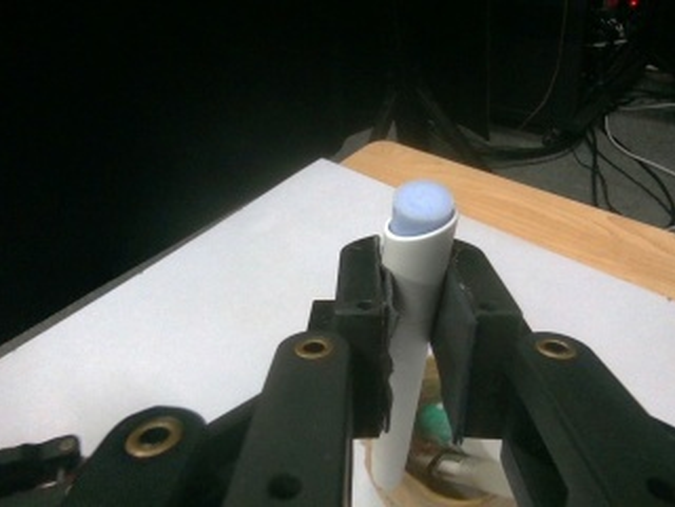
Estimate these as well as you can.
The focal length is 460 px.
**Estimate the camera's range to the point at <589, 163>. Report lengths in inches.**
roughly 57.7 in

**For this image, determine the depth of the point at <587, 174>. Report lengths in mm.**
roughly 1434 mm

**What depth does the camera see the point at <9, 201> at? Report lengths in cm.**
roughly 75.2 cm

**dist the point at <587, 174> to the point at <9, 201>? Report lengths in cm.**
roughly 150.3 cm

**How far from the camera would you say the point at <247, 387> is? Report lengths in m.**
roughly 0.343 m

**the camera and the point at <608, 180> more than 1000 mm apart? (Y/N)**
Y

